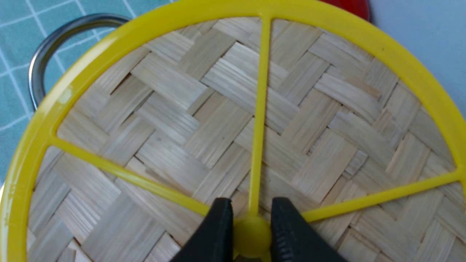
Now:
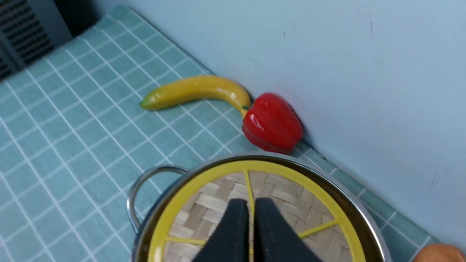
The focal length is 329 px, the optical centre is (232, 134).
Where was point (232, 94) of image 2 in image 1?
out of view
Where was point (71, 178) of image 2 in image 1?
out of view
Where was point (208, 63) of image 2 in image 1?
out of view
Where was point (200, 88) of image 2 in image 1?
out of view
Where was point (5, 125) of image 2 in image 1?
out of view
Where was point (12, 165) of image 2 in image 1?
out of view
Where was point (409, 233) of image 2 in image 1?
out of view
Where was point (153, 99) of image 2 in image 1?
out of view
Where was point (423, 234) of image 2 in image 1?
out of view
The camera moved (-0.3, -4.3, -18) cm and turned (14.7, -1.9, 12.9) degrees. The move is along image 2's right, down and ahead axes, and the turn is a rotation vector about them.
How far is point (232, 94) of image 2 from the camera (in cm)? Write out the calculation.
Match in image 1: out of view, so can't triangulate
Depth by eye ≈ 53.0 cm
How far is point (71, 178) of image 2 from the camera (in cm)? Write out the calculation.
Match in image 1: out of view, so can't triangulate
Depth by eye ≈ 47.6 cm
